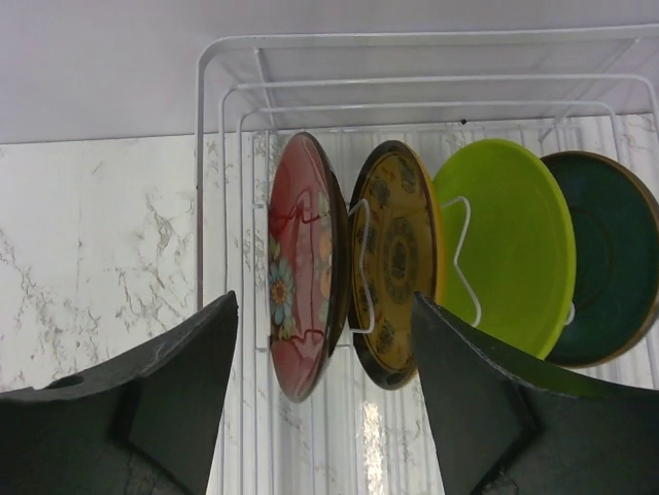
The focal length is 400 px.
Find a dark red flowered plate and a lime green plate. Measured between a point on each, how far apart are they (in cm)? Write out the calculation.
Dark red flowered plate: pixel (307, 217), depth ≈ 21.1 cm
Lime green plate: pixel (518, 255), depth ≈ 22.3 cm
Difference across the image ≈ 11.8 cm
Depth difference = 22.3 - 21.1 = 1.2 cm
Distance = sqrt(difference across the image^2 + depth difference^2) = sqrt(11.8^2 + 1.2^2) = 11.9 cm
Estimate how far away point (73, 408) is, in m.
0.054
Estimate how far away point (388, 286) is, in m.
0.265
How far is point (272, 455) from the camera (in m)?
0.309
